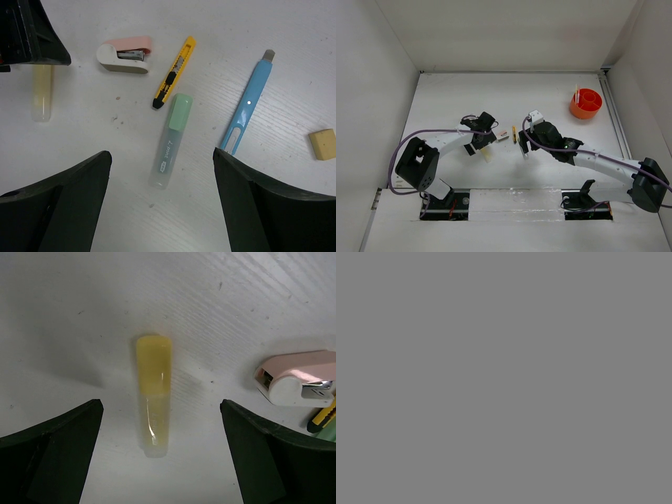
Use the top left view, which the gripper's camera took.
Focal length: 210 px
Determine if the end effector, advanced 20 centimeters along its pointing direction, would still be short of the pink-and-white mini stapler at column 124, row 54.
no
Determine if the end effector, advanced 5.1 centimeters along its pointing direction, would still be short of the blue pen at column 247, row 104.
yes
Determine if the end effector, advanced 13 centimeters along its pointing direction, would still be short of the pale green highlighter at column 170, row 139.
no
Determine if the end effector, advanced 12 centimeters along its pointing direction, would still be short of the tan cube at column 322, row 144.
no
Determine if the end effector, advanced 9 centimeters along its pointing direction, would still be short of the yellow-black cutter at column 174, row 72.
yes
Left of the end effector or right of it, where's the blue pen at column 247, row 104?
right
